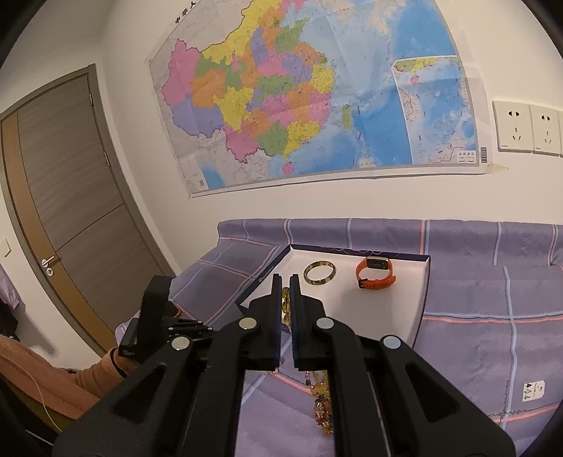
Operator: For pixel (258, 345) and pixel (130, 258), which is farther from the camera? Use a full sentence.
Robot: Ranking pixel (258, 345) and pixel (130, 258) by depth, the farther comes out as pixel (130, 258).
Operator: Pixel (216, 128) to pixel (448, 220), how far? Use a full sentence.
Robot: The vector from pixel (216, 128) to pixel (448, 220) has a length of 620 mm.
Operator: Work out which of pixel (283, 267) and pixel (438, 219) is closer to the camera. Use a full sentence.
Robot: Between pixel (283, 267) and pixel (438, 219), the lens is nearest to pixel (438, 219).
